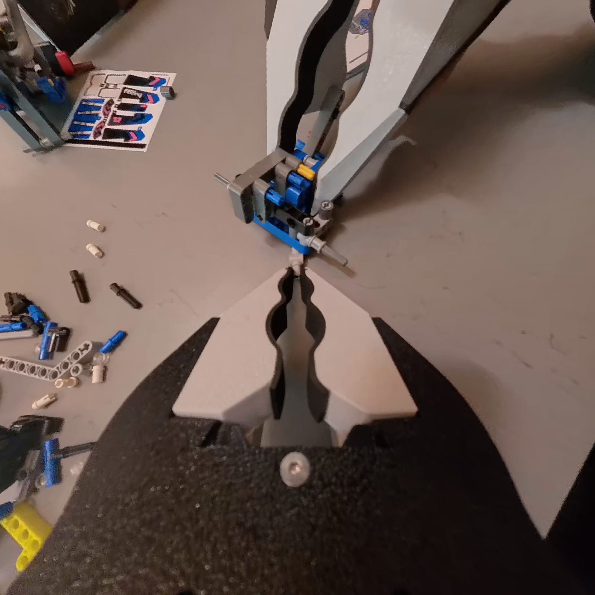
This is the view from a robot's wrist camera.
1. Determine whether the yellow angled beam located at (24,534) is positioned at a distance of less than 320 mm from the camera. True or false?
True.
2. Taking 60 mm as the threshold, is pixel (406,334) beyond it from the camera? True or false?
True.
3. Which sits further from the lens, the grey table located at (451,289) or pixel (53,144)?
Pixel (53,144).
4. Estimate the distance between the camera and pixel (48,160). [mm]
Roughly 202 mm.
5. Q: distance between the small light grey connector located at (295,259) and the grey table located at (451,289)? [mm]
Roughly 91 mm.
6. Which of the small light grey connector located at (295,259) and pixel (150,92) is at the greater distance from the camera?
Pixel (150,92).
7. the depth at pixel (103,326)? [mm]
Roughly 162 mm.
